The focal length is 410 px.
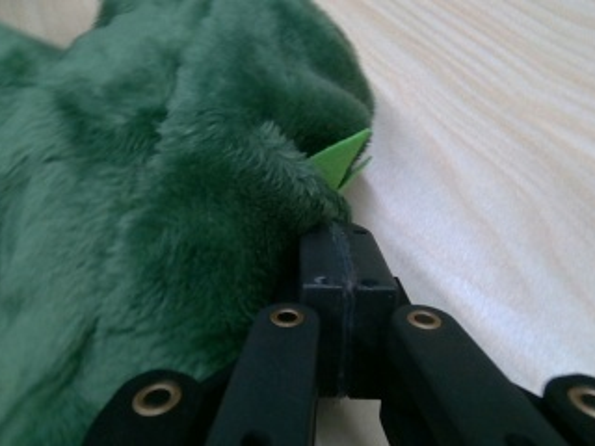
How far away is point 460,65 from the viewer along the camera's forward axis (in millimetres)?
164

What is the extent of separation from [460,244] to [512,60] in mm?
85

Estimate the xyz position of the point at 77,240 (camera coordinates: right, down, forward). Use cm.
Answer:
(-4.6, 0.4, 8.3)

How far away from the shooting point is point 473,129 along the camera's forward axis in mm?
149

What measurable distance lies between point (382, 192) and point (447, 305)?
0.145 feet

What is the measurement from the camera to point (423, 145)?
149 mm

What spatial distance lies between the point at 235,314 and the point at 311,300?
18mm

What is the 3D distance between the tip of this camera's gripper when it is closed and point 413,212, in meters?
0.04

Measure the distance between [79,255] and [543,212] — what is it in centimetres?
13.3

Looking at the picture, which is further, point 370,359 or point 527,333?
point 527,333

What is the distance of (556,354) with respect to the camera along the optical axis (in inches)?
4.38

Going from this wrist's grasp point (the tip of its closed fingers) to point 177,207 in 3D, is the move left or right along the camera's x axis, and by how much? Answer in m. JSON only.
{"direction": "left", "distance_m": 0.032}

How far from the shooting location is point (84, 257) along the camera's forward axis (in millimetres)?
82

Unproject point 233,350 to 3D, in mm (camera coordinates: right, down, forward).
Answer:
(-13, 26, 82)

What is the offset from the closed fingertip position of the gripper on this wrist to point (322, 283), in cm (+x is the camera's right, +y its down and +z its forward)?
(-0.2, 0.5, -3.7)

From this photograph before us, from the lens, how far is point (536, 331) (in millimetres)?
115

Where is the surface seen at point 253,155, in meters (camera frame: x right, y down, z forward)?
(-0.010, -0.015, 0.090)

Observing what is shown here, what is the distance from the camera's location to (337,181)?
121 millimetres

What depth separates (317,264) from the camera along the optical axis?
0.268ft

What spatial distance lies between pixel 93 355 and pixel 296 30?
0.327 ft

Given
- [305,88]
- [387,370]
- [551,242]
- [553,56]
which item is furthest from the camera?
[553,56]

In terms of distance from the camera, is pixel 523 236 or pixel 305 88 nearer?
pixel 305 88

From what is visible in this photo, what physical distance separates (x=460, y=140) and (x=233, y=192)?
0.10 m

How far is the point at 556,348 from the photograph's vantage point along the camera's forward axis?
0.11m

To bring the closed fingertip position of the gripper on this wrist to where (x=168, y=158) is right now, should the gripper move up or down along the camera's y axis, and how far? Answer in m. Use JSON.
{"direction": "up", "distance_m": 0.020}

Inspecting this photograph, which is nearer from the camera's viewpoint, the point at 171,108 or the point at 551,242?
the point at 171,108

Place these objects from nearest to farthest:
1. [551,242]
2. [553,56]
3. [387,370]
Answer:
1. [387,370]
2. [551,242]
3. [553,56]
